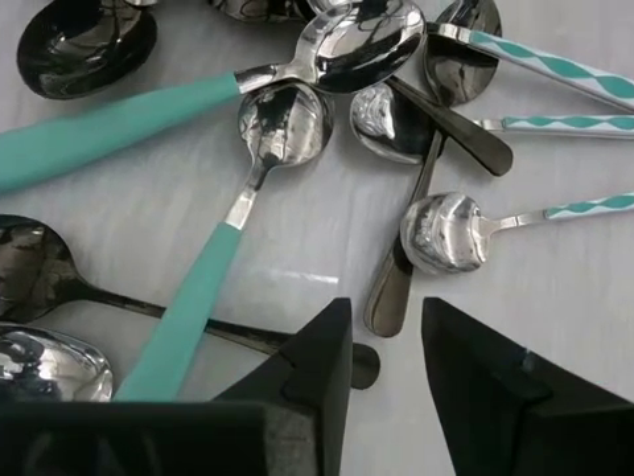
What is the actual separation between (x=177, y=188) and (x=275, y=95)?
54 millimetres

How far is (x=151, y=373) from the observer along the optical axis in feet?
0.48

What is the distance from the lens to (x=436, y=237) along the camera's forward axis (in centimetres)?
17.4

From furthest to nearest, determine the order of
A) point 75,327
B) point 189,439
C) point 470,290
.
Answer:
point 470,290 → point 75,327 → point 189,439

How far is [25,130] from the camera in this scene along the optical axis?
16.0cm

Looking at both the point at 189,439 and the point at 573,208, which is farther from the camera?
the point at 573,208

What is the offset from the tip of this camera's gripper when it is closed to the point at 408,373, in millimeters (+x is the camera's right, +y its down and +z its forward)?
(20, 37, 65)

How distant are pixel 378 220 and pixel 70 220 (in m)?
0.12

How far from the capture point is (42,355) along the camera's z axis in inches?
5.74

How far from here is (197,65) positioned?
0.19 meters

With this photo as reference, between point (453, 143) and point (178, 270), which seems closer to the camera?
point (178, 270)

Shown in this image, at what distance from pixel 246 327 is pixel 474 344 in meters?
0.11

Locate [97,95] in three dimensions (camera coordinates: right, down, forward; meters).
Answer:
(-0.089, -0.058, 0.179)

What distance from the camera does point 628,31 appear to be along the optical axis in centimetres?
23.7

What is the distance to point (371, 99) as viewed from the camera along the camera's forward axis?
0.583 ft

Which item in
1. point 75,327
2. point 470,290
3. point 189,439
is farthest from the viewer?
point 470,290

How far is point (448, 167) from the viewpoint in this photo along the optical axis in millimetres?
197

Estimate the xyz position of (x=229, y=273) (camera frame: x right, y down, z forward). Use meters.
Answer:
(-0.034, 0.014, 0.172)

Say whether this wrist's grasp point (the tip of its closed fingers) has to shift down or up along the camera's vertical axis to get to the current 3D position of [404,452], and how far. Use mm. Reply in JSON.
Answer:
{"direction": "down", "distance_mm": 66}

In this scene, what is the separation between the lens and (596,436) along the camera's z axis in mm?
42

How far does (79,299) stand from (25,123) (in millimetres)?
74

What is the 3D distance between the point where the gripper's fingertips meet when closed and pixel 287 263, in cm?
7.5

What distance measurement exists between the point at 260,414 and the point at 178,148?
0.531 feet

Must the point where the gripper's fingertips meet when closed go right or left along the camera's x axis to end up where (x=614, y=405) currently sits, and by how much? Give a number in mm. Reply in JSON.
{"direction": "right", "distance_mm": 22}

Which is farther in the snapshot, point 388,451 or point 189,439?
point 388,451

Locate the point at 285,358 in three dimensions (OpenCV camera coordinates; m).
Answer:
(-0.005, 0.020, 0.072)

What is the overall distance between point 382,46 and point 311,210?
72mm
